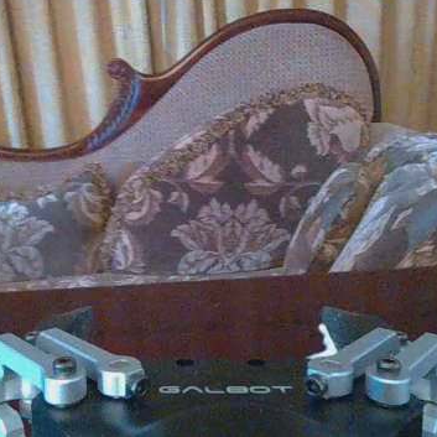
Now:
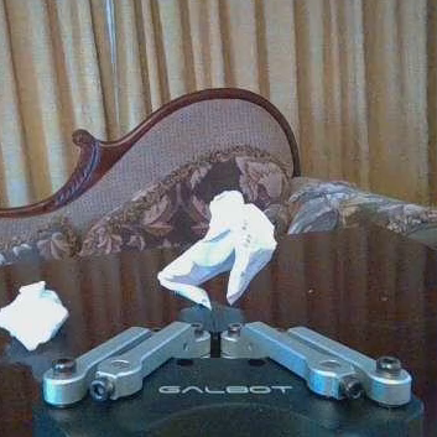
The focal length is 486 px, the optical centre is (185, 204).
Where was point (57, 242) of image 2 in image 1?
[88, 194]
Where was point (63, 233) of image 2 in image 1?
[95, 184]
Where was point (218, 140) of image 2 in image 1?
[282, 75]
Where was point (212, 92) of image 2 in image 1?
[277, 13]
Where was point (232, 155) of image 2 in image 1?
[300, 96]
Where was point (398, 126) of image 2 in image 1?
out of view
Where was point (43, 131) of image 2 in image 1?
[80, 59]
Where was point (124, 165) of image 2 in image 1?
[168, 103]
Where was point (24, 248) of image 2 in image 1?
[50, 200]
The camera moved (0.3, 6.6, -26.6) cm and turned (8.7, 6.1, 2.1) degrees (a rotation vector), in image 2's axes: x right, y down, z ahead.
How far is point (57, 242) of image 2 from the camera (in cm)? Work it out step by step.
In image 1: (88, 194)
Lens distortion: small
Without the rotation = (88, 194) rotated by (-8.7, -6.1, -2.1) degrees = (33, 274)
Disparity in y = 274 - 242 = 32 px
Pixels from centre = 274 - 204 = 70 px
Depth = (focal length · move down - pixels from centre · move ahead) / disparity = (486 · 6.6 - 70 · (-26.6)) / 32 = (3207.6 - (-1862)) / 32 = 5069.6 / 32 = 158.4 cm
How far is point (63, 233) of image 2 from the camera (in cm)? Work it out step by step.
In image 1: (95, 184)
Lens distortion: small
Without the rotation = (95, 184) rotated by (-8.7, -6.1, -2.1) degrees = (40, 263)
Disparity in y = 263 - 233 = 30 px
Pixels from centre = 263 - 204 = 59 px
Depth = (focal length · move down - pixels from centre · move ahead) / disparity = (486 · 6.6 - 59 · (-26.6)) / 30 = (3207.6 - (-1569.4)) / 30 = 4777 / 30 = 159.2 cm
